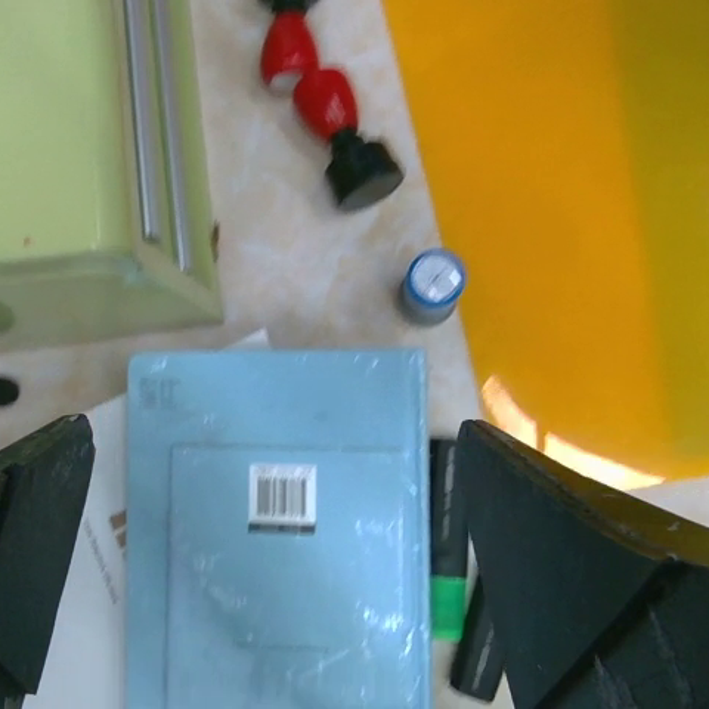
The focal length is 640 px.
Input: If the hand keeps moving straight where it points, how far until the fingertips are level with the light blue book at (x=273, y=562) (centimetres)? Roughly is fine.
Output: 4 cm
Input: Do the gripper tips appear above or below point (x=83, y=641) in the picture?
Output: above
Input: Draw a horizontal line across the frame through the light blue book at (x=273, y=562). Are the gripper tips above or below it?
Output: above
